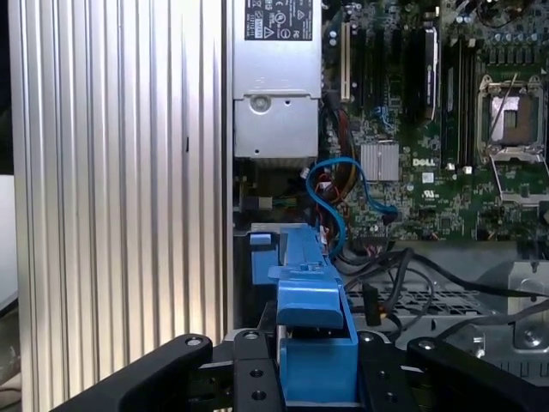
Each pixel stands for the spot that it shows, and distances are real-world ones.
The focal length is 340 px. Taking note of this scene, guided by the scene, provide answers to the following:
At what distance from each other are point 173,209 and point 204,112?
12.5 cm

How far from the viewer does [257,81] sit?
25.0 cm

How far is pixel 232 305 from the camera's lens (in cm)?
25.7

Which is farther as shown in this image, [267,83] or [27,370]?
[27,370]

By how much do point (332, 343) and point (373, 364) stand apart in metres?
0.013

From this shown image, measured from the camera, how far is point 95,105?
16.15 inches

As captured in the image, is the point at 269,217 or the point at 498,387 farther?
the point at 269,217

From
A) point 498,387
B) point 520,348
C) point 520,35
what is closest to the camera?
point 498,387

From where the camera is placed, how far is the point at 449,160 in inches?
15.01

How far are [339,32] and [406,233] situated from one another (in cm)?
24.4

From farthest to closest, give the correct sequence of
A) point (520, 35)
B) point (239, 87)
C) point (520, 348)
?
point (520, 35)
point (520, 348)
point (239, 87)

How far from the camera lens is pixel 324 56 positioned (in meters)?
0.387

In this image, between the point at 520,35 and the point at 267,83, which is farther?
the point at 520,35

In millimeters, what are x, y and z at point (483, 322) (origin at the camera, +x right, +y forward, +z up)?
(181, 291, -97)

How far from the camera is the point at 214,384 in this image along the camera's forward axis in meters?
0.106

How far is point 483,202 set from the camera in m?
0.403

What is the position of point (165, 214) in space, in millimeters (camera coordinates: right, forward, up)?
(-134, 419, -4)

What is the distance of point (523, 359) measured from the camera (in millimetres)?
327

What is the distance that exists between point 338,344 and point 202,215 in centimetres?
33.4

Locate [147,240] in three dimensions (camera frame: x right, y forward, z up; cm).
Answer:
(-15.7, 41.9, -3.7)

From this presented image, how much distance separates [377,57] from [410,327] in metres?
0.296

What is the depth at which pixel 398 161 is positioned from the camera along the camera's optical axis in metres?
0.394

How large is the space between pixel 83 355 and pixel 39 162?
247 millimetres
